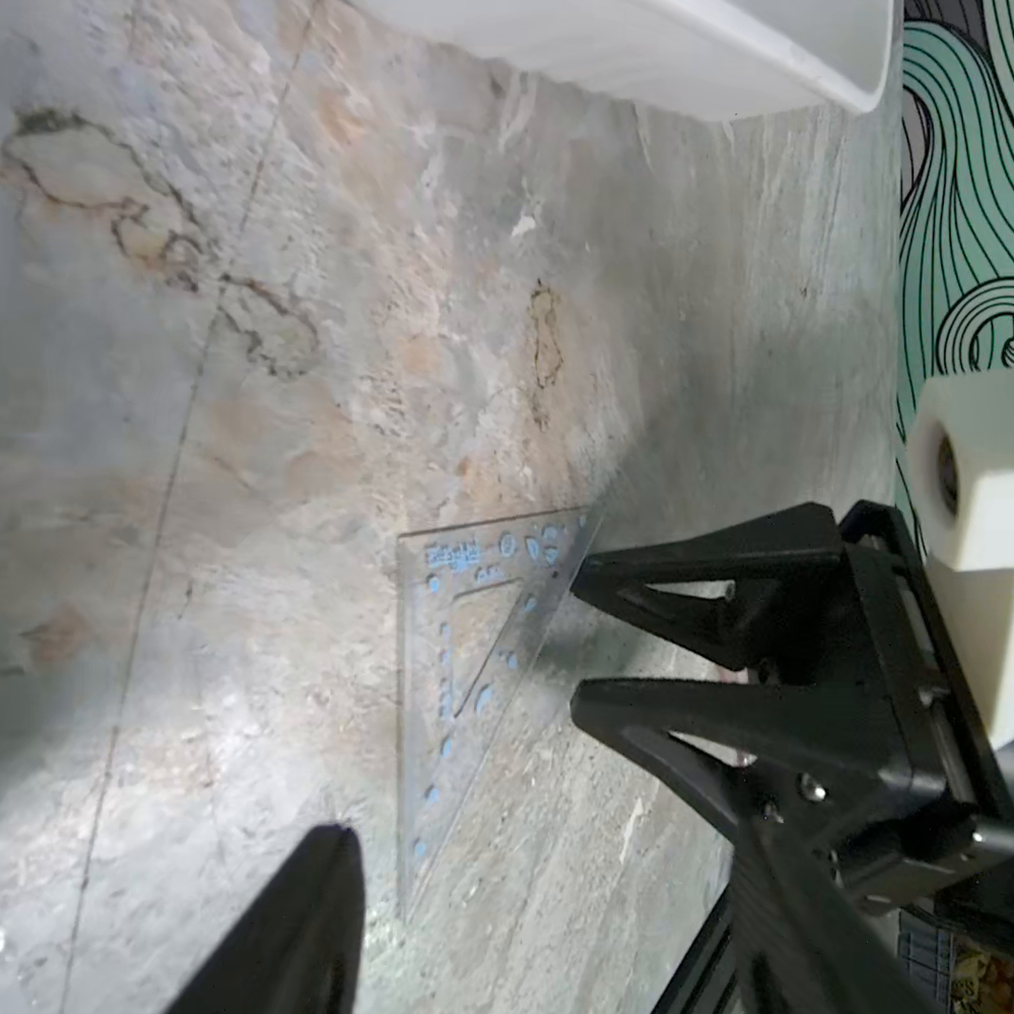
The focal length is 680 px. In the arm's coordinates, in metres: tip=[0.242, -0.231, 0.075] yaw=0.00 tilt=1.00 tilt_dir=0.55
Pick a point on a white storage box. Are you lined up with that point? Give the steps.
White storage box: pixel (727, 11)
Going straight down, the gripper lands at: (277, 738)
Offset right in the image ≈ 0.054 m
Offset up in the image ≈ 0.134 m
Image right, in the arm's axes = (cos(yaw), sin(yaw)) = (cos(0.00), sin(0.00)) = (1.000, 0.000)
Image up, in the arm's axes = (-sin(yaw), cos(yaw)) = (0.000, 1.000)
Move = offset right · image right + offset up · image up = 0.054 · (1.000, 0.000) + 0.134 · (0.000, 1.000) = (0.054, 0.134) m
Target = tip + move = (0.242, -0.231) + (0.054, 0.134) = (0.296, -0.097) m
Distance to move = √(0.054² + 0.134²) = 0.144 m
Lined up (within 0.02 m)? 0.144 ≥ 0.02, so no
